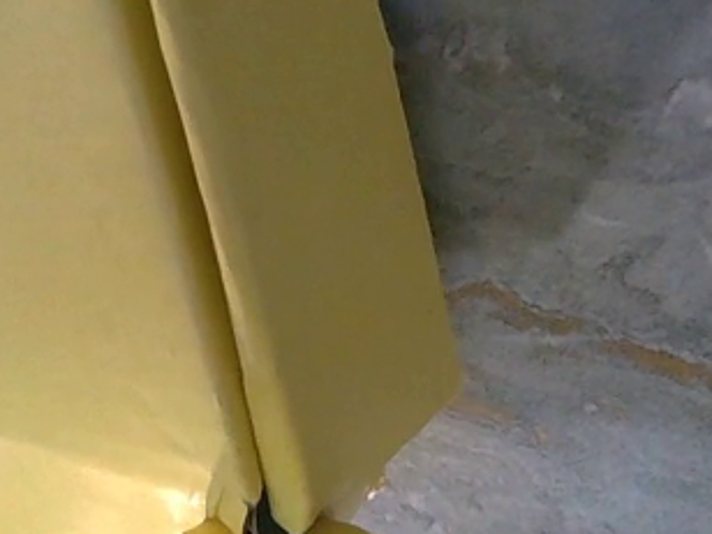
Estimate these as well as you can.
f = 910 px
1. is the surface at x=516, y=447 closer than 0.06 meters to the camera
no
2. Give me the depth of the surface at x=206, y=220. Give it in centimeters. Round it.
8 centimeters
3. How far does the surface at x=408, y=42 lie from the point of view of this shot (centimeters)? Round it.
10 centimeters
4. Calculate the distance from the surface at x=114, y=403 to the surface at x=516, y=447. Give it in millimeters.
49 millimeters
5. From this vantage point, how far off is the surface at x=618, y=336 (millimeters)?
100 millimeters
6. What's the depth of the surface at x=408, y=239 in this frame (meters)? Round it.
0.10 meters
